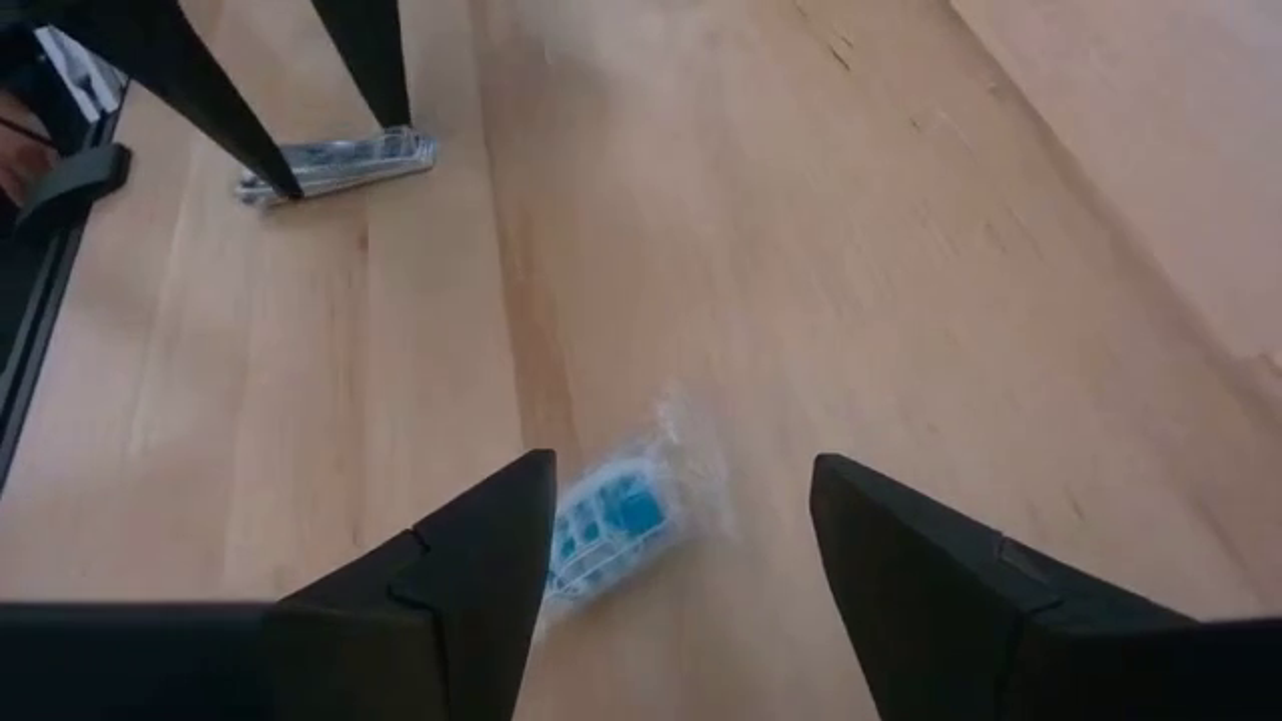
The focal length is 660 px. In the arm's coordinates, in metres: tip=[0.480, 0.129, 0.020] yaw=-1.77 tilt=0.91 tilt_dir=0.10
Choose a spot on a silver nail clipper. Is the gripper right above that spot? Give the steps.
Silver nail clipper: pixel (335, 167)
Going straight down, the gripper lands at: (736, 518)
Offset right in the picture ≈ -0.129 m
Offset up in the picture ≈ 0.132 m
Picture right, in the arm's axes = (cos(yaw), sin(yaw)) = (cos(-1.77), sin(-1.77)) = (-0.198, -0.980)
Picture up, in the arm's axes = (-sin(yaw), cos(yaw)) = (0.980, -0.198)
Move = offset right × picture right + offset up × picture up = -0.129 × (-0.198, -0.980) + 0.132 × (0.980, -0.198) = (0.155, 0.100) m
Target = tip + move = (0.480, 0.129) + (0.155, 0.100) = (0.635, 0.229) m
Distance to move = √(0.155² + 0.100²) = 0.184 m
Lined up (within 0.02 m)? 0.184 ≥ 0.02, so no
